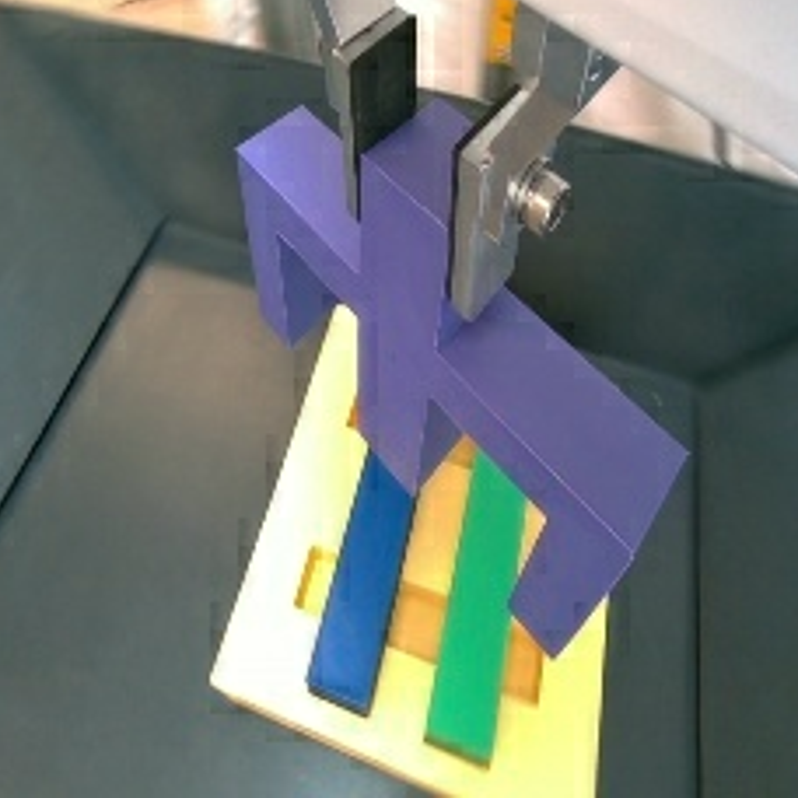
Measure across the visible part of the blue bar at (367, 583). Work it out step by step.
Actual span ≈ 3.7 cm
Edges: (336, 575), (398, 591)
Apparent span = sqrt((398 - 336)^2 + (591 - 575)^2) = 64 px
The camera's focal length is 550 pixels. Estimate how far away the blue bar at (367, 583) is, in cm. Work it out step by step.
Distance = focal length * actual span / apparent span = 550 * 3.7 / 64 = 31.8 cm
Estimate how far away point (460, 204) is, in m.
0.112
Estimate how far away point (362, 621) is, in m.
0.318
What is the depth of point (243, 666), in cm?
33.3
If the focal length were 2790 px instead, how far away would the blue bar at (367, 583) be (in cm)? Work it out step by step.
Distance = focal length * actual span / apparent span = 2790 * 3.7 / 64 = 161.3 cm
